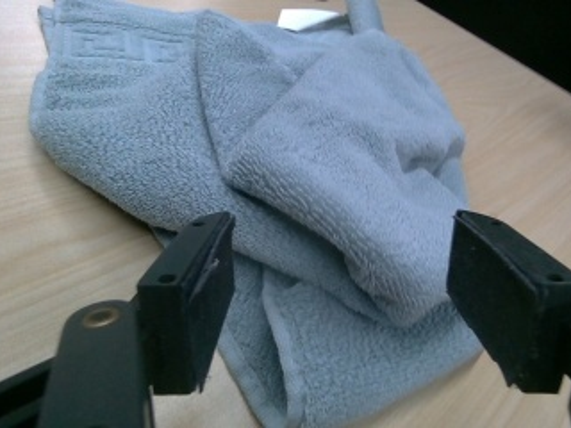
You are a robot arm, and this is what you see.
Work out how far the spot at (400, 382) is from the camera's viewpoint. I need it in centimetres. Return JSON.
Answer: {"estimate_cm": 15.4}
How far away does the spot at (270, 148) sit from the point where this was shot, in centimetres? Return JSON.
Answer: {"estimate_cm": 16.4}
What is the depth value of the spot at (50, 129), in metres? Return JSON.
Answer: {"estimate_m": 0.186}
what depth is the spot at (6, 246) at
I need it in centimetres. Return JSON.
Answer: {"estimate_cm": 15.9}
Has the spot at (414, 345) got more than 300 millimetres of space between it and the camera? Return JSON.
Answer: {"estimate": false}
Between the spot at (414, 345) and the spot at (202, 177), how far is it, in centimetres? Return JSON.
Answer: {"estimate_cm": 11.8}
